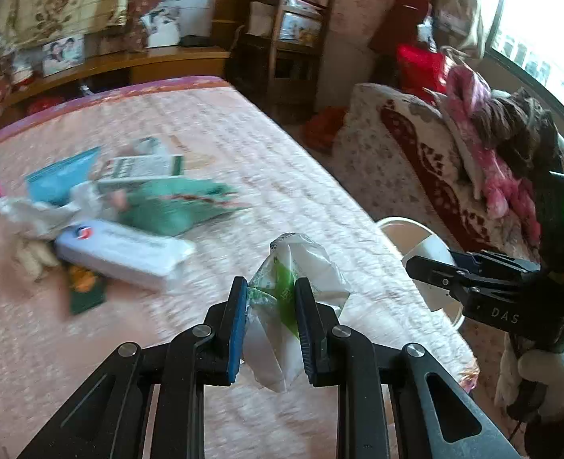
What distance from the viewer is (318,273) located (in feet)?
0.405

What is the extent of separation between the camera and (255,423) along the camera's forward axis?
14.1 cm

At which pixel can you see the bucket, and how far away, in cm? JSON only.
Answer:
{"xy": [402, 229], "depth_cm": 48.7}

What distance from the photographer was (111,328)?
0.156m

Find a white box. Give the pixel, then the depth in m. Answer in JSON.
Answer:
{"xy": [122, 253], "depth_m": 0.173}

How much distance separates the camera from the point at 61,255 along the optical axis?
150mm

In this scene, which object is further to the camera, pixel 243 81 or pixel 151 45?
pixel 243 81

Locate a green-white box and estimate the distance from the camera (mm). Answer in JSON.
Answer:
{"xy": [142, 167], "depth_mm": 245}

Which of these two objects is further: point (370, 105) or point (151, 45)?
point (151, 45)

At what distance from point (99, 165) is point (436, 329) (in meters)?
0.486

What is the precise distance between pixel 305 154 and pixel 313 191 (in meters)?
0.098

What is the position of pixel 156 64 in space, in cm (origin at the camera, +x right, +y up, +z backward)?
(-63.0, 84.3, -93.0)

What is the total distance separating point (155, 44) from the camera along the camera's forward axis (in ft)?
3.253

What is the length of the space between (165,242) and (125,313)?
75 mm

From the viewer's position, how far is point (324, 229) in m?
0.288

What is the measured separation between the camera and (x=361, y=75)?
1359 mm

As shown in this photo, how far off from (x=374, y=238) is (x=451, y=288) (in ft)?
0.534

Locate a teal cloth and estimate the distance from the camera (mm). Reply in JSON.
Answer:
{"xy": [178, 205], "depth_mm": 203}

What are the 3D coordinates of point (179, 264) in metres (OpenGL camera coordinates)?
(-0.095, -0.032, -0.214)

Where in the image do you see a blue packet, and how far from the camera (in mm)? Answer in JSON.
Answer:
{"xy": [62, 177], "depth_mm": 139}

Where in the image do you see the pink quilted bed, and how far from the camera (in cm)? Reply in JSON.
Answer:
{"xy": [258, 133], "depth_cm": 40.4}

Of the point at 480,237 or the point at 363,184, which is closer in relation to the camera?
the point at 480,237

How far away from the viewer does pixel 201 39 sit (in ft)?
3.726
